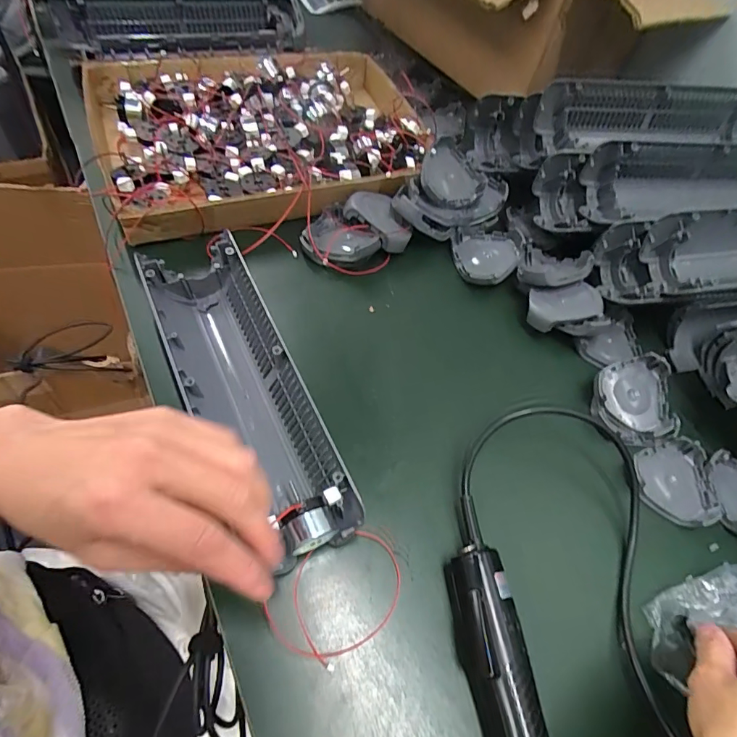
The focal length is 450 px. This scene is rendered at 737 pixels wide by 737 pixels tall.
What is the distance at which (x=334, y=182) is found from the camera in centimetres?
51.5

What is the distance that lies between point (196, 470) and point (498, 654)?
225 mm

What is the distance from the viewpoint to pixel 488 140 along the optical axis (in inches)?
23.45

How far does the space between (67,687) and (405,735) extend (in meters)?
0.218

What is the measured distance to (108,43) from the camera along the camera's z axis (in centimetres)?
62.0

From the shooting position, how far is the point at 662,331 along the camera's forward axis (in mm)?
495

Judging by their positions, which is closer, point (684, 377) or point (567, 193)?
point (684, 377)

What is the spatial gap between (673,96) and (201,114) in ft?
1.833

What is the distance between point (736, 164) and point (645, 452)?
14.51 inches

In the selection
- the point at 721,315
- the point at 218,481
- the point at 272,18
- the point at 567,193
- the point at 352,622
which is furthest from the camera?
the point at 272,18

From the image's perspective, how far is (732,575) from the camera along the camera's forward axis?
347 millimetres

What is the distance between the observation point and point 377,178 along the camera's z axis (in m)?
0.518

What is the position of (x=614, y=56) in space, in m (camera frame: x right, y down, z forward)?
(0.361, -0.453, 0.664)

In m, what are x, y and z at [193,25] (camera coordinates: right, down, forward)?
(-0.245, -0.480, 0.675)

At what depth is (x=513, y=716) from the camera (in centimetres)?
26.8

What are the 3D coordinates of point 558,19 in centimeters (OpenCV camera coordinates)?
(23.8, -43.3, 57.3)

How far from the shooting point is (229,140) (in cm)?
55.1

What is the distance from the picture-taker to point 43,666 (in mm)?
290

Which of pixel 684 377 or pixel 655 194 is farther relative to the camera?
pixel 655 194

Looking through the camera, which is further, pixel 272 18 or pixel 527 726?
pixel 272 18

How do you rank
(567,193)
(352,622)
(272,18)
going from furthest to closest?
1. (272,18)
2. (567,193)
3. (352,622)

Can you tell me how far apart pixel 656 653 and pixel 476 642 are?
0.153 meters

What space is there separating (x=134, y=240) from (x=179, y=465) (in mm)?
342
